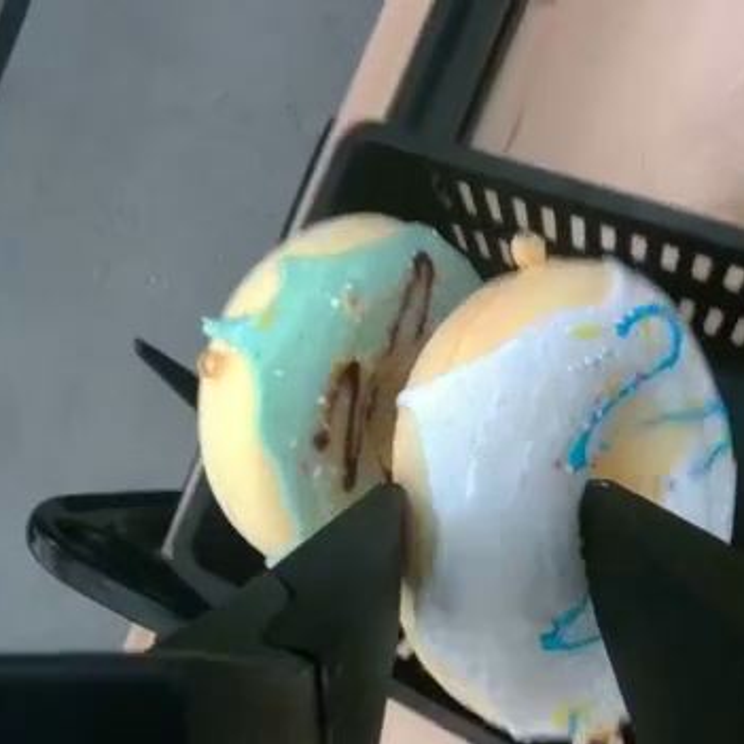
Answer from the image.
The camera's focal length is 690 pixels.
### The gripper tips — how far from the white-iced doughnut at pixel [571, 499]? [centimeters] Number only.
1.3

